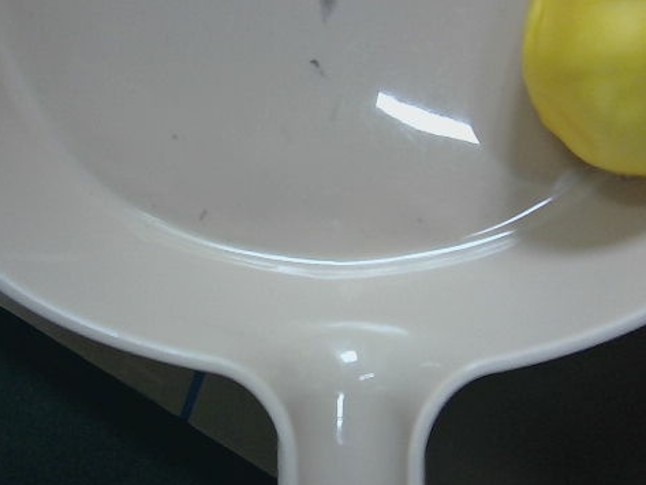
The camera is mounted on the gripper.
Input: The spot at (123, 340) or the spot at (327, 178): which one is farther away from the camera?
[A] the spot at (327, 178) [B] the spot at (123, 340)
Output: [A]
Input: The spot at (159, 11) or the spot at (290, 344): which one is farther away from the camera?
[A] the spot at (290, 344) [B] the spot at (159, 11)
Output: [B]
Input: So how far away from us is the spot at (602, 193) in this picture?
[A] 25.3 cm [B] 10.9 cm [C] 16.6 cm [D] 38.6 cm
Output: [C]
